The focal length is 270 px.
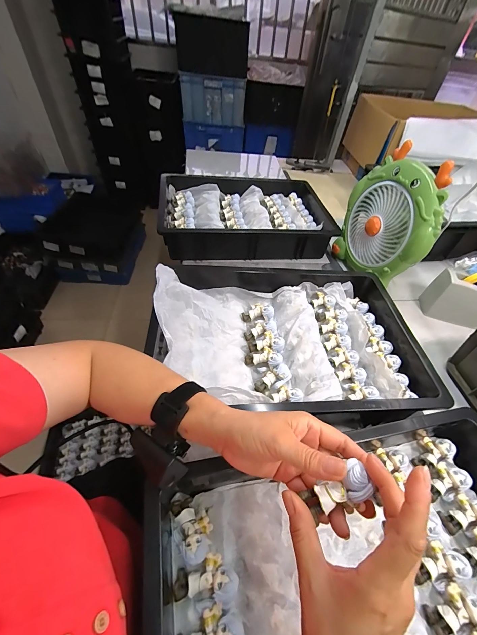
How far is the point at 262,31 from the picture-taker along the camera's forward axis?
6.849ft

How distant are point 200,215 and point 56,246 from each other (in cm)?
165.4

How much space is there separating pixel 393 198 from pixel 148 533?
0.69m

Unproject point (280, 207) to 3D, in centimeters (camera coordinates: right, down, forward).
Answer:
(12.9, -32.9, 82.5)

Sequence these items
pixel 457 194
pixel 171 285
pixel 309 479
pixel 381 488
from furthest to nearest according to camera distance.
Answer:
pixel 457 194 → pixel 171 285 → pixel 309 479 → pixel 381 488

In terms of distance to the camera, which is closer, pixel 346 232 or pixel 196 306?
pixel 196 306

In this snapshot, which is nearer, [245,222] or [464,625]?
[464,625]

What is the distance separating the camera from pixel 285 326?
0.49 metres

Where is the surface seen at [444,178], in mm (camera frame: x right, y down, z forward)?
(367, -247, 477)

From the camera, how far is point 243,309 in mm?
546

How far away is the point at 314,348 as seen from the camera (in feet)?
1.47

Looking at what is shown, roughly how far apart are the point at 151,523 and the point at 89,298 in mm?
2151

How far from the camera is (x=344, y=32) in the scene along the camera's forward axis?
1.44m

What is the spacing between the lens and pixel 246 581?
0.884 ft

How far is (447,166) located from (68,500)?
69.8cm

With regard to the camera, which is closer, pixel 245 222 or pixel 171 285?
pixel 171 285

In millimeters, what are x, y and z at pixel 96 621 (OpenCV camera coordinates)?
(-101, 218, 184)

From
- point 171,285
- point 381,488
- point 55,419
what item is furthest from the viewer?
point 171,285

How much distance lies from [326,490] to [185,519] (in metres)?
0.17

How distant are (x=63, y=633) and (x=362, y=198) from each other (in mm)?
790

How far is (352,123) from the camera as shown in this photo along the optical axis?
43.24 inches

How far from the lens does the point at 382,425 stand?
330 millimetres

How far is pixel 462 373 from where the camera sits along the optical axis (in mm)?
477
